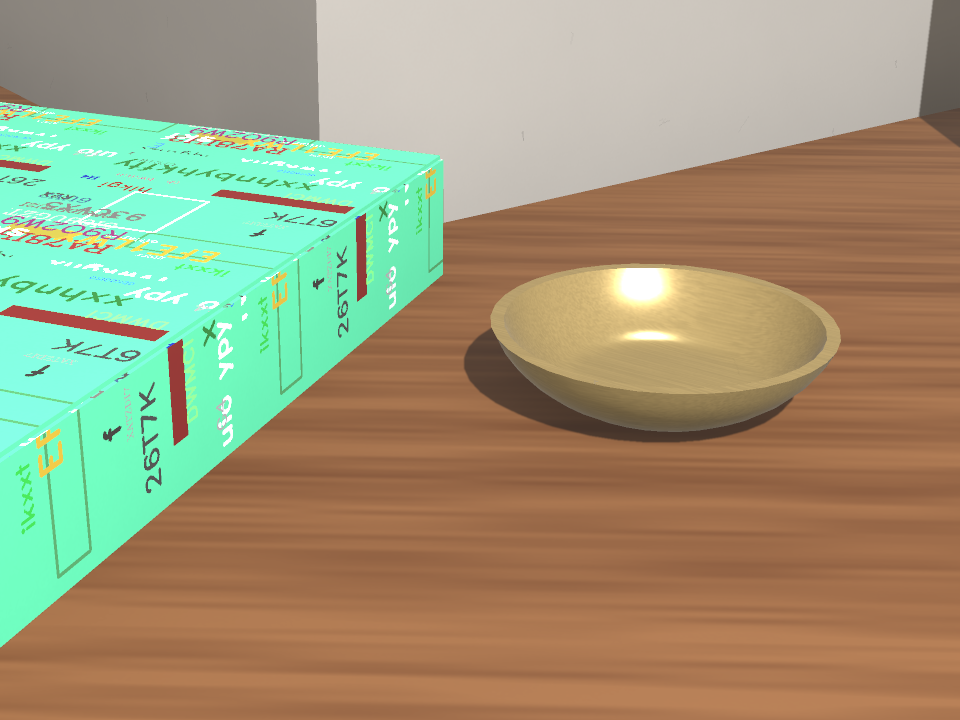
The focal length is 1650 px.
<question>Depth reading at the spot at pixel (362, 347)? Don't use digits.</question>
<answer>forty centimetres</answer>
<question>Work out whether the spot at pixel (643, 253) or the bowl at (664, 343) is the more distant one.</question>
<answer>the spot at pixel (643, 253)</answer>
<question>Which one's further back, the spot at pixel (836, 543) or the spot at pixel (587, 138)?</question>
<answer>the spot at pixel (587, 138)</answer>
<question>Judge whether the spot at pixel (5, 228) lies more than 80 centimetres away from the camera.</question>
<answer>nope</answer>
<question>For this photo, is the spot at pixel (927, 36) or the spot at pixel (393, 716) closer to the camera?</question>
<answer>the spot at pixel (393, 716)</answer>
<question>Please compute the straight-line distance between the bowl at (664, 343) and the spot at pixel (362, 347). Don't use digits.</question>
<answer>seven centimetres</answer>
<question>Compute the norm of the vector from the spot at pixel (393, 716) to the spot at pixel (587, 138). Don't use digits.</question>
<answer>twenty-nine centimetres</answer>
